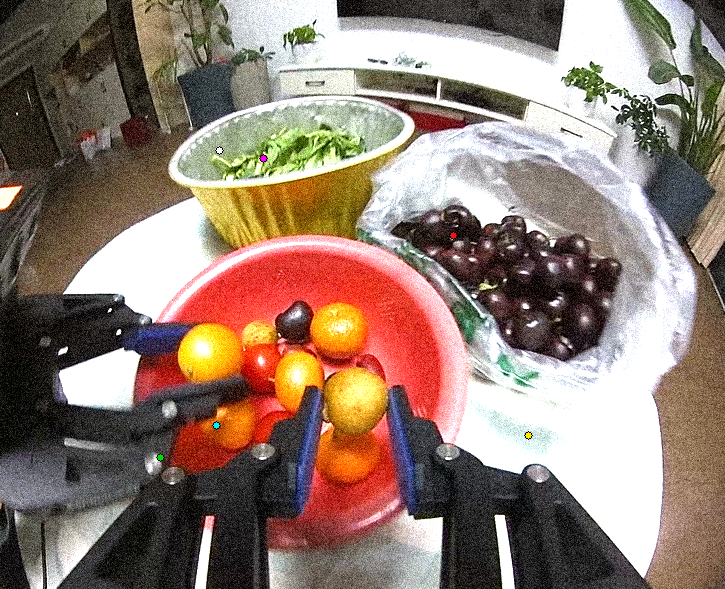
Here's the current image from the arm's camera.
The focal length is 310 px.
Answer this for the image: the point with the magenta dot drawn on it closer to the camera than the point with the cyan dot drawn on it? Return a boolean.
false
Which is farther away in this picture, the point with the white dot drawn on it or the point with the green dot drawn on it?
the point with the white dot drawn on it
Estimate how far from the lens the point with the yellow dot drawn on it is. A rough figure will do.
~178mm
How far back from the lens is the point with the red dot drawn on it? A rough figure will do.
~260mm
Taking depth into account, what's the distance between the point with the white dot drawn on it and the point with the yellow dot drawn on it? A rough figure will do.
~434mm
